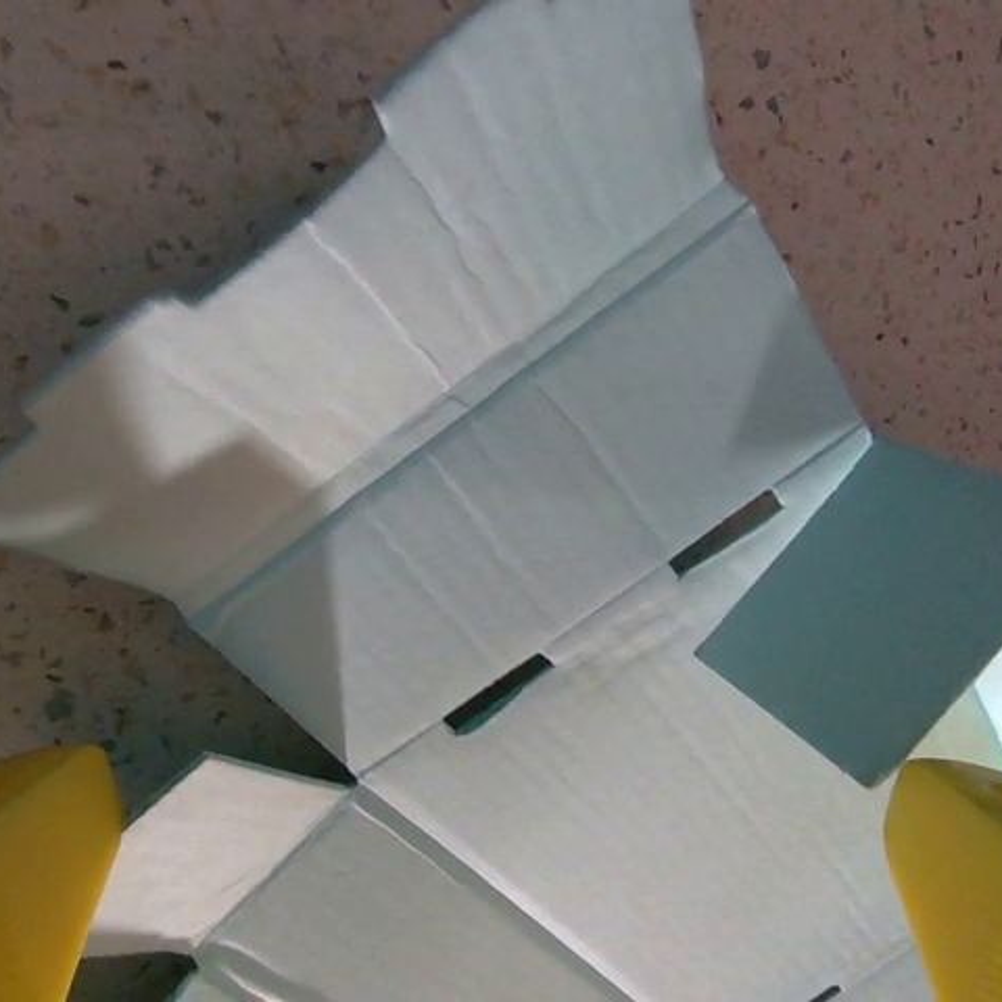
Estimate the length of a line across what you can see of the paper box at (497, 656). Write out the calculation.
Real span ~ 13.9 cm
Opposite edges: (153, 946), (835, 373)
Span in the image = sqrt((835 - 153)**2 + (946 - 373)**2) = 891 px
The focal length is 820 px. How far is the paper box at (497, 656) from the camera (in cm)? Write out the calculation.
Distance from the camera = focal length * real span / span in the image = 820 * 13.9 / 891 = 12.8 cm
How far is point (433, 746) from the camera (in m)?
0.137
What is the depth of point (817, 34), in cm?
16.2
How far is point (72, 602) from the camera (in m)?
0.123
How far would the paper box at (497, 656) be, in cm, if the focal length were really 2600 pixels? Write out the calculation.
Distance from the camera = focal length * real span / span in the image = 2600 * 13.9 / 891 = 40.6 cm
